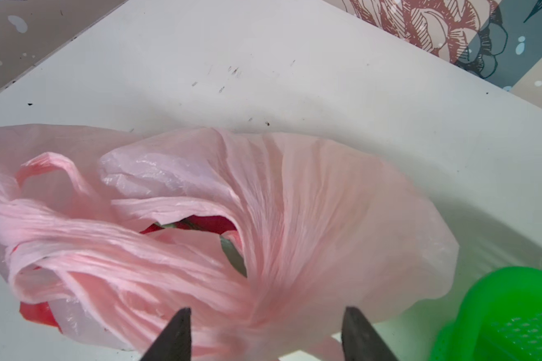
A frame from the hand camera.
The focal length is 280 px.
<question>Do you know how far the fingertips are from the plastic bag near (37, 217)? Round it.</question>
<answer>14 cm</answer>
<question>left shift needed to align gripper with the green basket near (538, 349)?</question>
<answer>No</answer>
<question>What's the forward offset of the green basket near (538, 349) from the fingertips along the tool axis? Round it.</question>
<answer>9 cm</answer>
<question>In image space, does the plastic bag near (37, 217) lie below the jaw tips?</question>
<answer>No</answer>
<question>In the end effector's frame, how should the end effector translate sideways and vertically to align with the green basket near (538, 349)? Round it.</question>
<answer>Right by 24 cm and down by 16 cm</answer>
